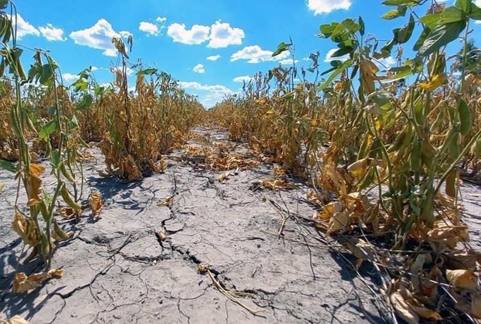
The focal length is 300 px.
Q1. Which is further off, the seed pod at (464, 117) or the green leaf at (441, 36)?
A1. It's the seed pod.

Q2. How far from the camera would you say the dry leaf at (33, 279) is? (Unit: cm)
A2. Around 47.1 cm.

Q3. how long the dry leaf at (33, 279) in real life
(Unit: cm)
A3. 7.9 cm or so.

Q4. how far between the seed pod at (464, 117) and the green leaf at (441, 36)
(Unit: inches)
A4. They're about 5.2 in apart.

